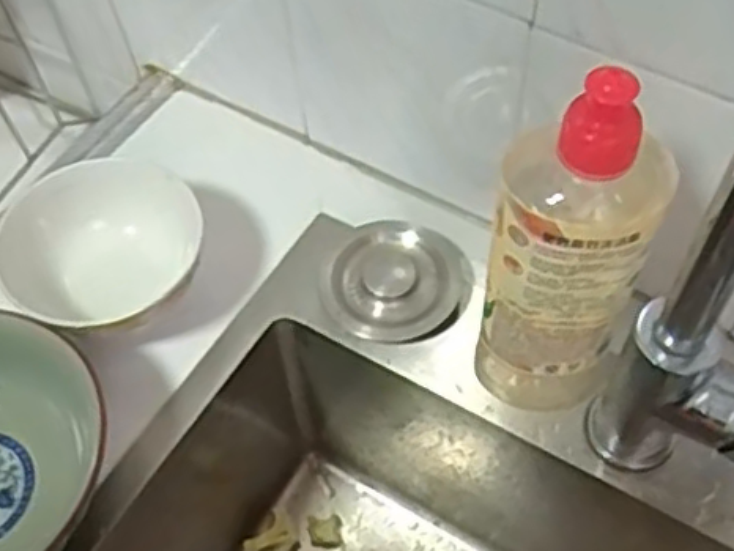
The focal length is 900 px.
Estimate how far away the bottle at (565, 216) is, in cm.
41.0
